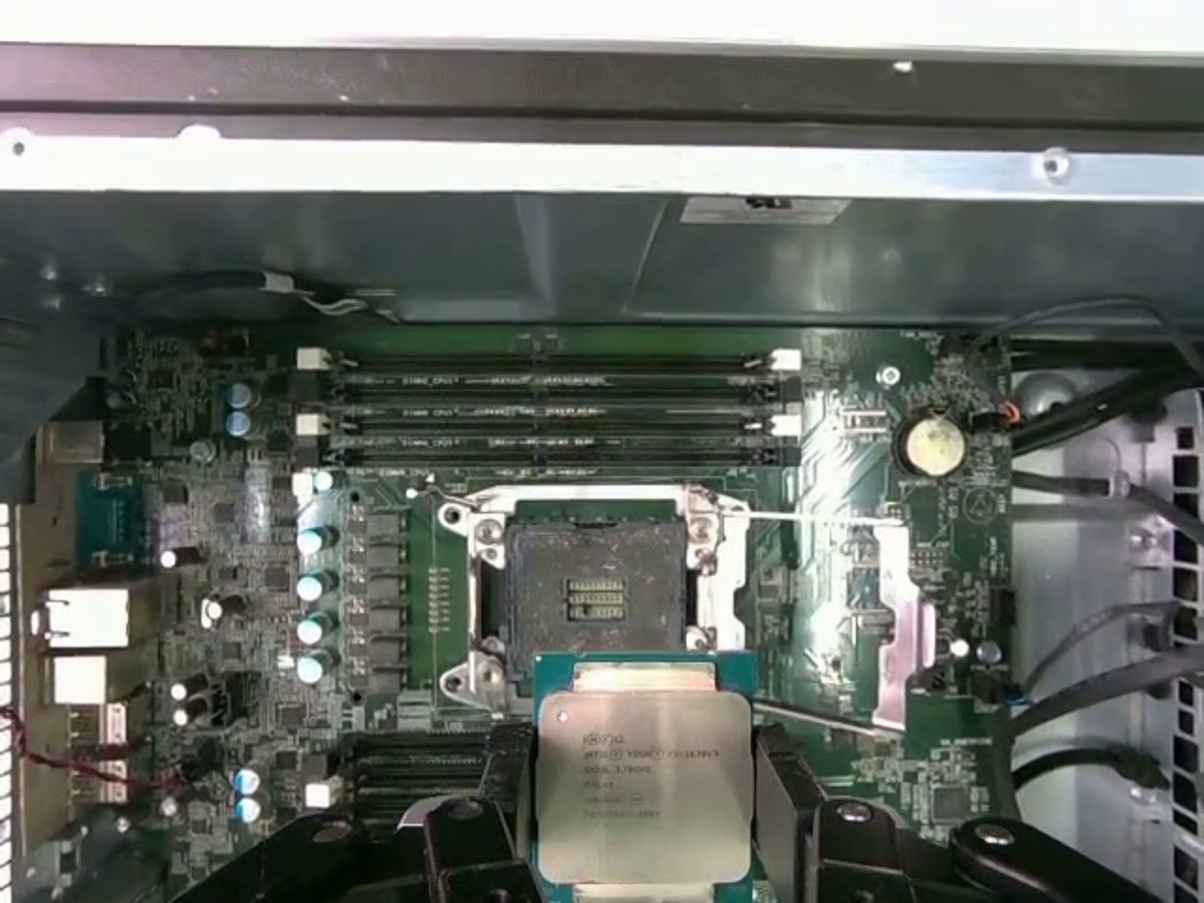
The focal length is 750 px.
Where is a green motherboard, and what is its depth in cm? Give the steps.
Pixel: (224, 508)
Edges: (162, 610), (1008, 556)
Size in pixels = sqrt((1008 - 162)^2 + (610 - 556)^2) = 848 px
Physical size: about 28.2 cm
Depth = focal length * physical size / size in pixels = 750 * 28.2 / 848 = 24.9 cm
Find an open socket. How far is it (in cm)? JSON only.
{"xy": [593, 593], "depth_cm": 24.6}
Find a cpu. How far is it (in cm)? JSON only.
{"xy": [633, 774], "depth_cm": 14.7}
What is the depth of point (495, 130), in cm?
9.8
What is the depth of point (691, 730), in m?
0.15
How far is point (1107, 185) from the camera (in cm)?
10.2
